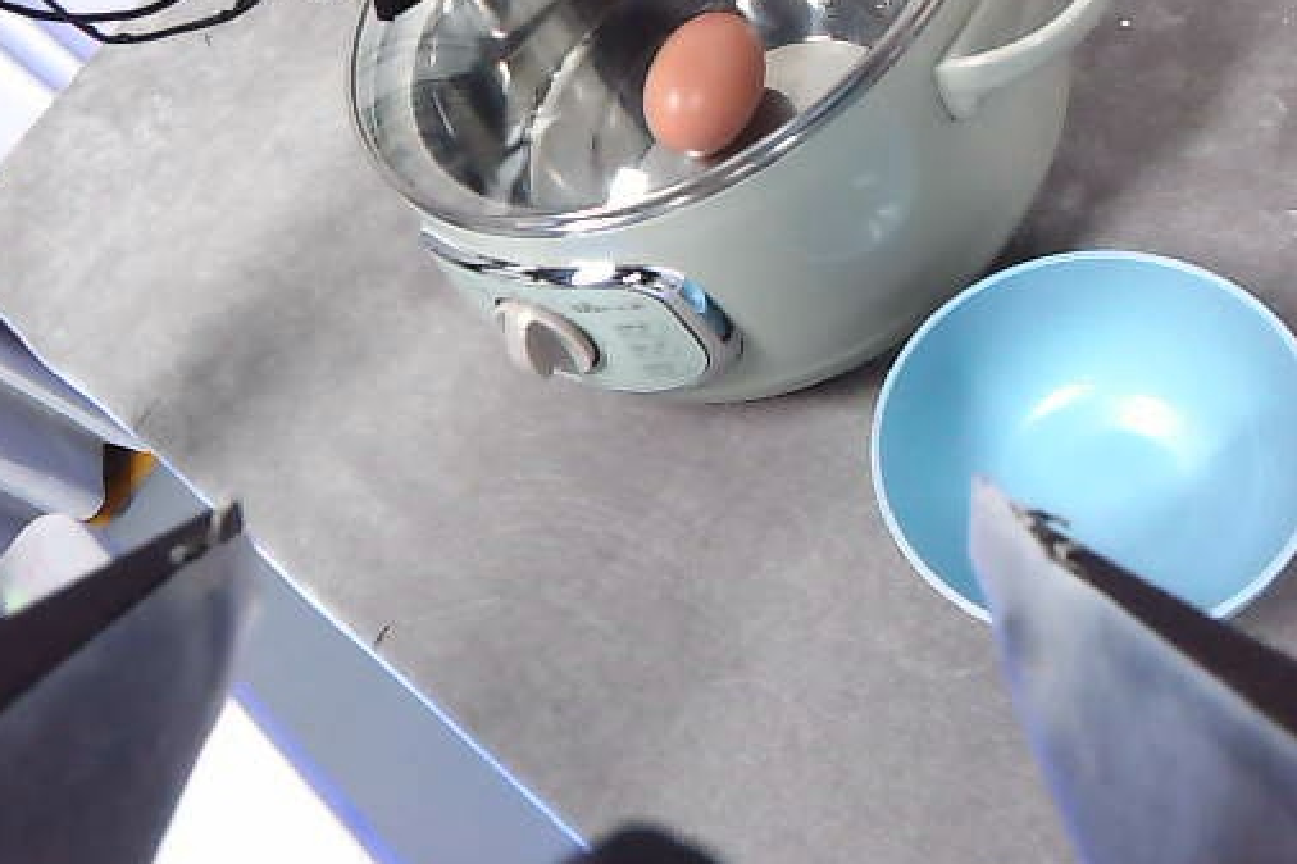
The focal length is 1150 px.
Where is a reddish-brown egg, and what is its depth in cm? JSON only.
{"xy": [706, 83], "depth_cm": 42.1}
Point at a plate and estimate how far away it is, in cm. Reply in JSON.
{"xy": [1103, 403], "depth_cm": 36.7}
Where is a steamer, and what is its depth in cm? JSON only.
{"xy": [857, 262], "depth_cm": 35.9}
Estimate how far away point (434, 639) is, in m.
0.456
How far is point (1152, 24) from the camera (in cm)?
44.7
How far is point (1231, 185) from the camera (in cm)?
40.1
